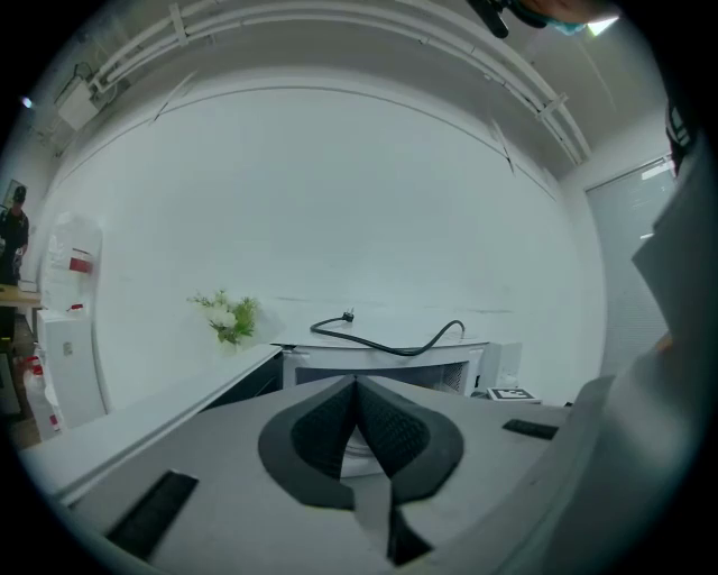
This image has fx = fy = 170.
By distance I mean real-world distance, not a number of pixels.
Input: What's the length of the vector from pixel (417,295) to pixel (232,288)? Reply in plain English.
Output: My estimate is 25.4 in.
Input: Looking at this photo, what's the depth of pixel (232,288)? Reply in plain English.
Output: 19.1 in, roughly.
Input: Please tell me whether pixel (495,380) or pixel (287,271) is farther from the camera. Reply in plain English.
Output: Pixel (287,271), I'd say.
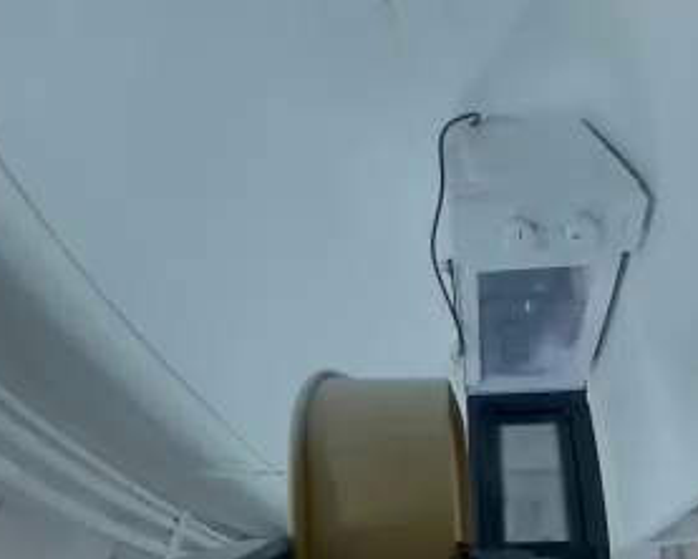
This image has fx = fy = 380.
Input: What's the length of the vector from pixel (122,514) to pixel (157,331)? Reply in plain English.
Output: My estimate is 56.6 in.
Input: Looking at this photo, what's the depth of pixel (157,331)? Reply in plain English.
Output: 56.5 in, roughly.
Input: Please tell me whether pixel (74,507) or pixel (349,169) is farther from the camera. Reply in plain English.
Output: Pixel (74,507), I'd say.
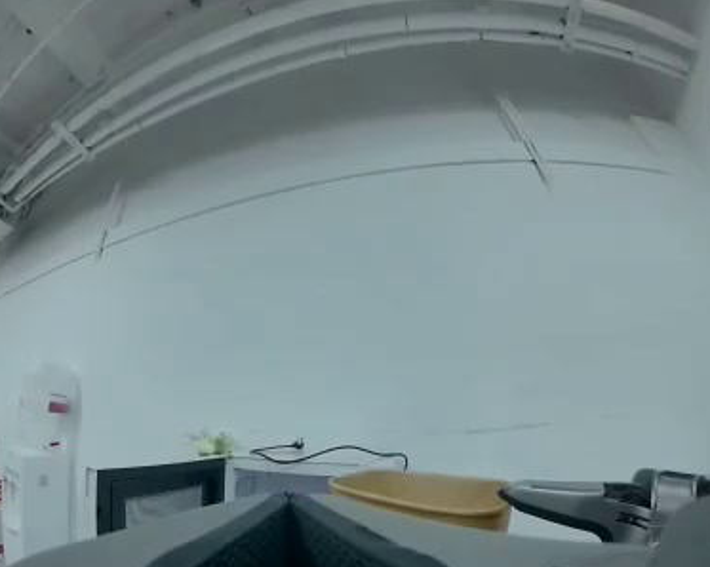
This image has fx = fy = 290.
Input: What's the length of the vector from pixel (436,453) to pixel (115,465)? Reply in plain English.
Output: My estimate is 60.3 in.
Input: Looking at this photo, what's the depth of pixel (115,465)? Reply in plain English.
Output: 36.9 in, roughly.
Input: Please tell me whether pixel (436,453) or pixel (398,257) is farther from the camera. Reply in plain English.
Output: Pixel (398,257), I'd say.
